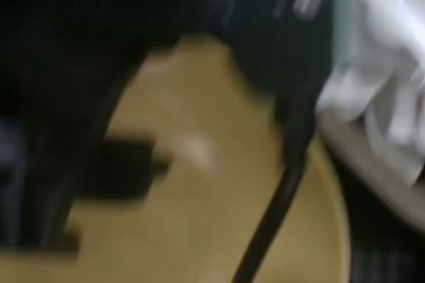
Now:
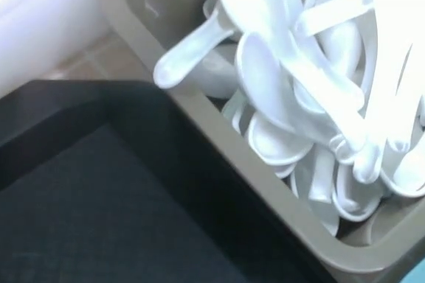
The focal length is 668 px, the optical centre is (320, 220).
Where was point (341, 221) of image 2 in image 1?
[424, 165]
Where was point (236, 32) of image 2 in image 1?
out of view
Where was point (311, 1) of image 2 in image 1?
out of view
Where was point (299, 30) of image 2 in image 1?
out of view
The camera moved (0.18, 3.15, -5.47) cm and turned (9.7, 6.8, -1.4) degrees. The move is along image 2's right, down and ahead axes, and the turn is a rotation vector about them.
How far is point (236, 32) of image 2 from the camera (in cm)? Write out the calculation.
Same point in image 1: out of view, so can't triangulate
Estimated depth ≈ 41.9 cm
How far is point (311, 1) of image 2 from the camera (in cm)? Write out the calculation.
Same point in image 1: out of view, so can't triangulate
Estimated depth ≈ 44.3 cm
